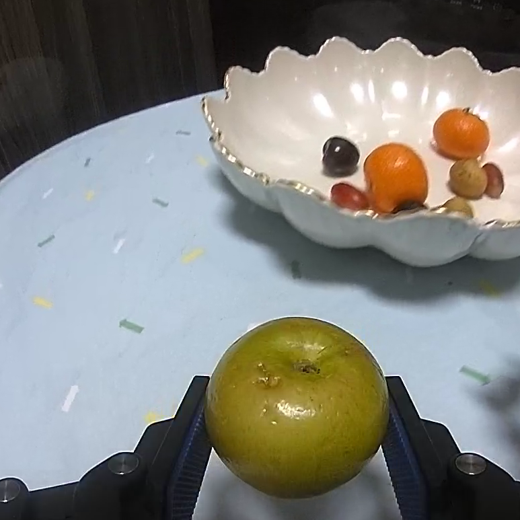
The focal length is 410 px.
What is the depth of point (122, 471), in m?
0.072
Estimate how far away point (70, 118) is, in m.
0.465
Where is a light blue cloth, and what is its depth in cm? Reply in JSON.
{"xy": [116, 262], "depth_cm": 24.3}
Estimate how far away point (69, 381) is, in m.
0.183
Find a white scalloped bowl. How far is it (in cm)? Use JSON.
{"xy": [276, 116], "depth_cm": 31.6}
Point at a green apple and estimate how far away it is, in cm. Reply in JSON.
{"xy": [294, 413], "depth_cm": 8.6}
